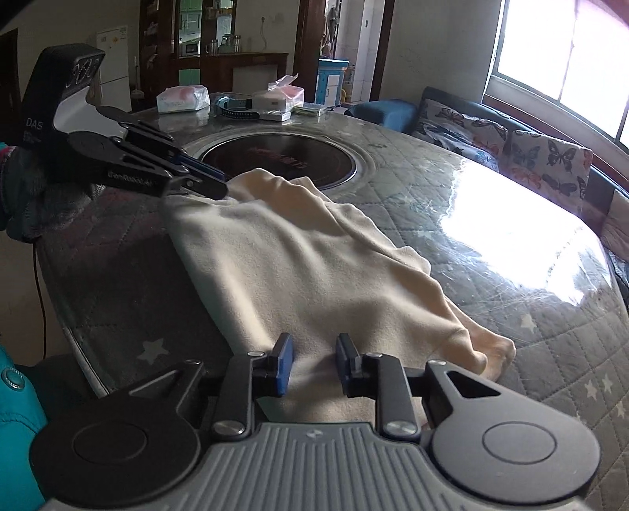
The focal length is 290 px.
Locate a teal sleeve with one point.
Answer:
[18, 425]

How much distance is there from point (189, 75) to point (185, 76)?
8.8 cm

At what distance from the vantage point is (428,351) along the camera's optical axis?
0.155 m

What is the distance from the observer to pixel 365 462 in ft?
0.155

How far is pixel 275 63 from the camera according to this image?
81.72 inches

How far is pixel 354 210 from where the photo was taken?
0.233 meters

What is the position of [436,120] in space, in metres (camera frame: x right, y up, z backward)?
(0.788, 0.987, -1.575)

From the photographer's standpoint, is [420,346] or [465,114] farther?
[465,114]

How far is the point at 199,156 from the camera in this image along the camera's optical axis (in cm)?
40.2

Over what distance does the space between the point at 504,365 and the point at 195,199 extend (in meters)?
0.291

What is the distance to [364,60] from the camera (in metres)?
3.480

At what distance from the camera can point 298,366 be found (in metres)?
0.144

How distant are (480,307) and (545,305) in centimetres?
9.7

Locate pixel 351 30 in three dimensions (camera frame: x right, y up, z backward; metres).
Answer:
(0.535, 3.497, -3.094)

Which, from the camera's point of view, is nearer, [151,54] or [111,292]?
[111,292]

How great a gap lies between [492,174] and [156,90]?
4.435 metres

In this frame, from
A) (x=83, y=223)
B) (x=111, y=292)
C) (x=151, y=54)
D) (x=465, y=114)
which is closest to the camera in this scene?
(x=111, y=292)

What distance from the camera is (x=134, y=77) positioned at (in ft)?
9.902
